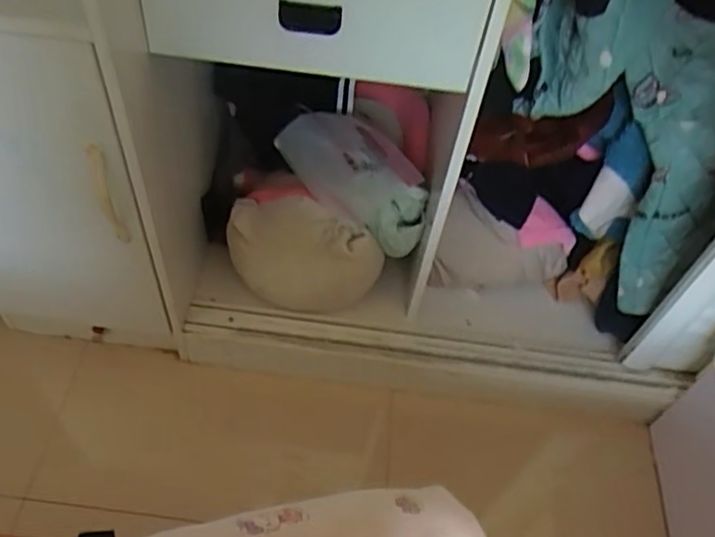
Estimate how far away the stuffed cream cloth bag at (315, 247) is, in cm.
107.5
